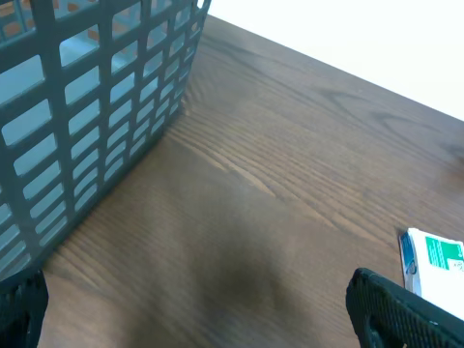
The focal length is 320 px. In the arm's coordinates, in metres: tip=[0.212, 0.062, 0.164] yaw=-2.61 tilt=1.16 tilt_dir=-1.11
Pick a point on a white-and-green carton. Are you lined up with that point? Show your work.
White-and-green carton: pixel (436, 266)
Spot straight below the gripper: below the picture
Offset right in the picture ≈ 0.262 m
Offset up in the picture ≈ 0.092 m
Picture right, in the arm's axes = (cos(yaw), sin(yaw)) = (cos(-2.61), sin(-2.61)) = (-0.862, -0.507)
Picture up, in the arm's axes = (-sin(yaw), cos(yaw)) = (0.507, -0.862)
Move = offset right × picture right + offset up × picture up = 0.262 × (-0.862, -0.507) + 0.092 × (0.507, -0.862) = (-0.179, -0.212) m
New position = tip + move = (0.212, 0.062) + (-0.179, -0.212) = (0.033, -0.150) m
Distance to move = √((-0.179)² + (-0.212)²) = 0.277 m
Lined up (within 0.02 m)? 0.277 ≥ 0.02, so no
